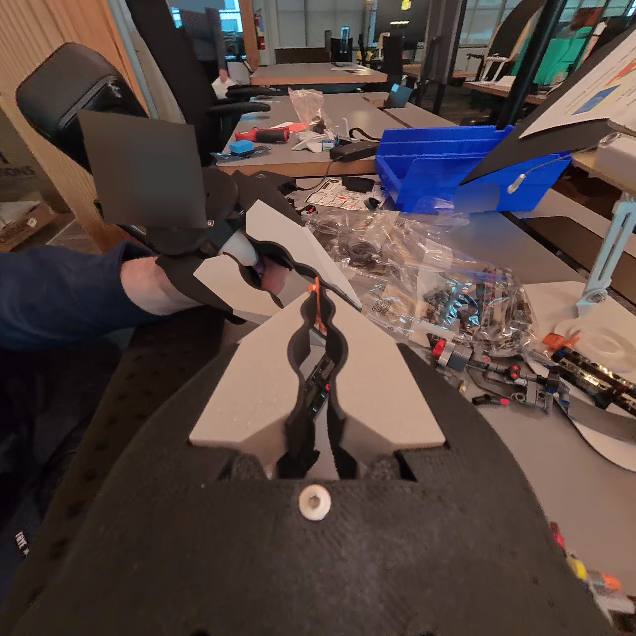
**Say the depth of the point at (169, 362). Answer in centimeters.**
27

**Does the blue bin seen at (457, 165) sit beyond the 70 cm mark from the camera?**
No.

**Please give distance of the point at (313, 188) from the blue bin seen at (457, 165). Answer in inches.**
11

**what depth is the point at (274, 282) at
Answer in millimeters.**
239

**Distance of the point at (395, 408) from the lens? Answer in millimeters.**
72

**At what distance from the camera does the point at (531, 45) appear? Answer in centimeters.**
73

